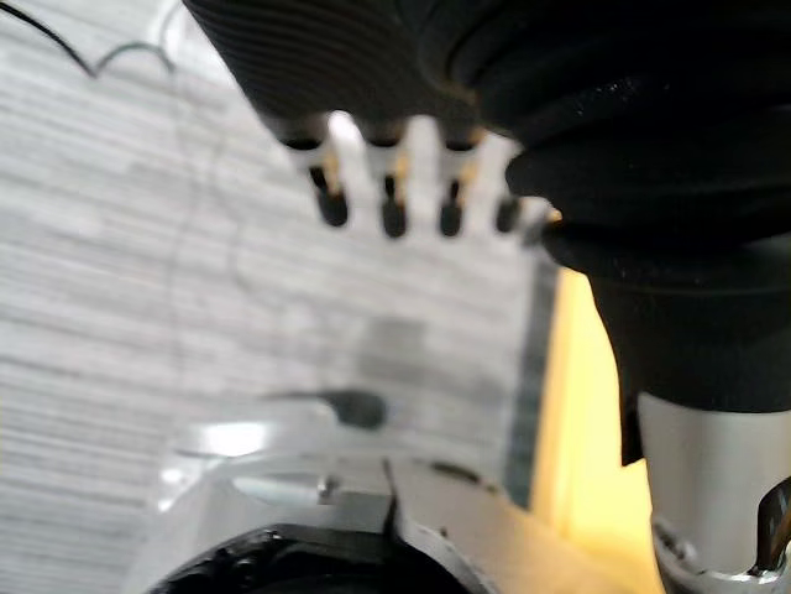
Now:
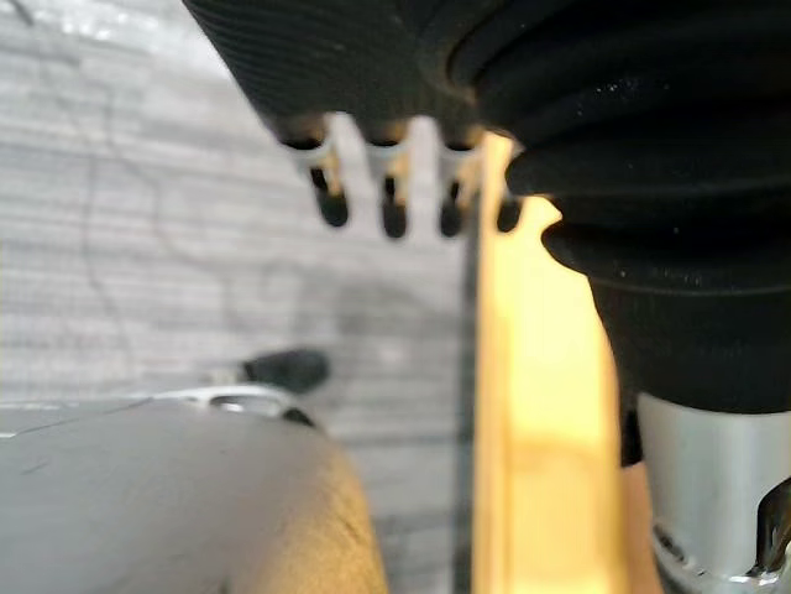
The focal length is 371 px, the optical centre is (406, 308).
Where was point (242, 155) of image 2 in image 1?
hidden
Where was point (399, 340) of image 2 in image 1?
[456, 398]
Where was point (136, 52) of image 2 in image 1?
hidden
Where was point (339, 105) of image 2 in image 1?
on the gripper
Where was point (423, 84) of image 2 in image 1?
on the gripper
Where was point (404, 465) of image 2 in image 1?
hidden
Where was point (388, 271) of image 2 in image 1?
[455, 329]
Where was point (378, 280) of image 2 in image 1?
[445, 335]
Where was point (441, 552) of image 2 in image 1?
out of view
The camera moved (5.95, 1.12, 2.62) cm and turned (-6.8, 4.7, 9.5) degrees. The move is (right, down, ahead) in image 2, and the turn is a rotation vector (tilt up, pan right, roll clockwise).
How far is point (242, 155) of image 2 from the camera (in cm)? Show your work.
In image 1: hidden, so can't triangulate
Depth ≈ 56.3 cm
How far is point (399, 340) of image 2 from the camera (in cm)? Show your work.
In image 1: (456, 398)
Lens distortion: small
With the camera's turn undone = (456, 398) rotated by (6.8, -4.7, -9.5) degrees = (435, 345)
Shift in x = 435 - 399 = 36 px
Pixels from centre = 435 - 406 = 29 px
Depth = (focal length * move right - pixels from centre * move ahead) / shift = (371 * 5.95 - 29 * 2.62) / 36 = (2207.45 - 75.98) / 36 = 2131.47 / 36 = 59.2 cm
